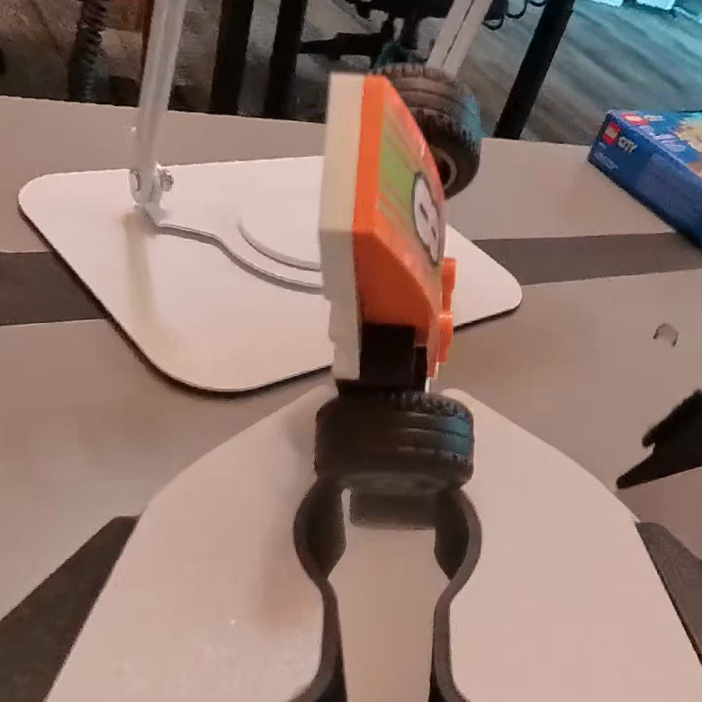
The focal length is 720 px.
Say the depth of the lego car @ x=388, y=241. Answer in inches. Leave out the unit. Answer: 3.0
Measure the surface at x=267, y=698 to the lego car @ x=388, y=241, straight line. Answer in inches. Leave out the unit. Answer: 1.8
Is the surface at x=530, y=153 less than 20in from the camera? Answer: No.
Is it the surface at x=450, y=370 or the surface at x=140, y=488 that's farther from the camera? Answer: surface at x=450, y=370
